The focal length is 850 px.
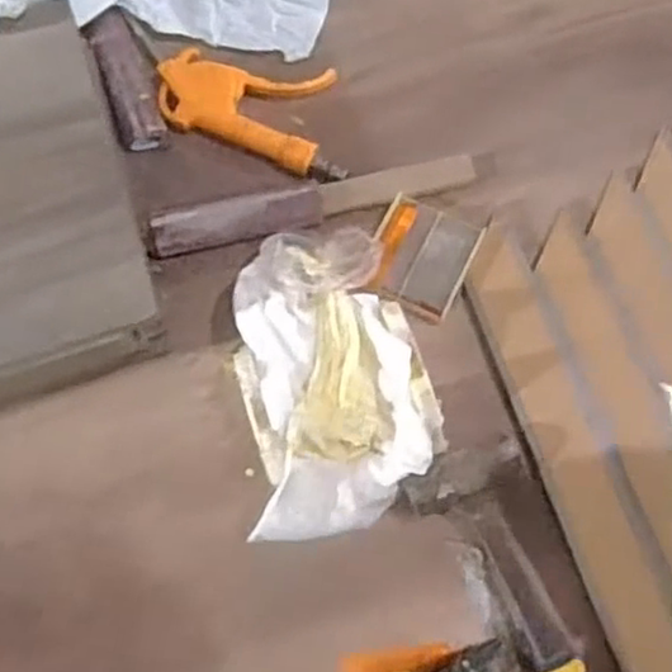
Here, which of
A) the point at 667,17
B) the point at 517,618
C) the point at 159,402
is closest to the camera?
the point at 517,618

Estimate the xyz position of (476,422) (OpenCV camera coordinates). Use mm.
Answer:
(90, 54, 537)

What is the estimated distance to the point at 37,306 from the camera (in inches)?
20.91

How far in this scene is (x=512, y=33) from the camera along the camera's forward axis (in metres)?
0.641

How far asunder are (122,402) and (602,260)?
33.4 cm

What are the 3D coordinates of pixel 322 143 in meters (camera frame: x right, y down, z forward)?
(-0.009, -0.138, 0.600)

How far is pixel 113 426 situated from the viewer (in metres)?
0.559

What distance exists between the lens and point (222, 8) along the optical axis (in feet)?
2.077

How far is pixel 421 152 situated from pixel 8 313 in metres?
0.297

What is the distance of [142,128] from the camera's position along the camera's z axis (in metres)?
0.605

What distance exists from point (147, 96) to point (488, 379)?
12.43 inches

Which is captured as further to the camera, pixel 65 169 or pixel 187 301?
pixel 187 301

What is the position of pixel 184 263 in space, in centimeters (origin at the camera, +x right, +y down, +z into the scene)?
(-10.4, -5.1, 58.9)

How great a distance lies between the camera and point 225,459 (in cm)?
54.7

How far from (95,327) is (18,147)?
0.131 meters

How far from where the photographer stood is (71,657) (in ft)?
1.747

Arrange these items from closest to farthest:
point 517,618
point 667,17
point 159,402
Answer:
point 517,618
point 159,402
point 667,17

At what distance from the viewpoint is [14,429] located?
0.557 meters

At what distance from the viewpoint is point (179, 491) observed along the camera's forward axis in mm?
544

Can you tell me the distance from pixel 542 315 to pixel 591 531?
0.139 metres

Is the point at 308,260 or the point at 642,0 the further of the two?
the point at 642,0

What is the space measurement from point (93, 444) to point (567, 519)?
11.92 inches

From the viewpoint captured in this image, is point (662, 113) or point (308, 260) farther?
point (662, 113)
